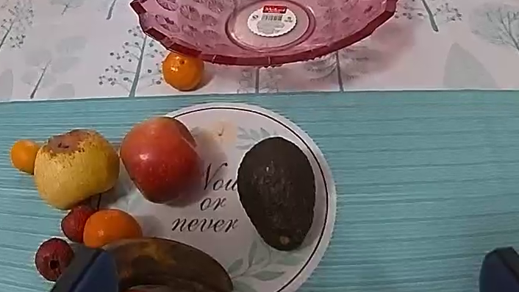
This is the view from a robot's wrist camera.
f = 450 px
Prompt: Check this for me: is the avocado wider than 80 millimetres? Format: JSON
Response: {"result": false}

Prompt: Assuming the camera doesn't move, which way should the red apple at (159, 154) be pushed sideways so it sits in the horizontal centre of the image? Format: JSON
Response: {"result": "right"}

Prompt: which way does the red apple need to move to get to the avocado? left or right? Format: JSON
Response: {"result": "right"}

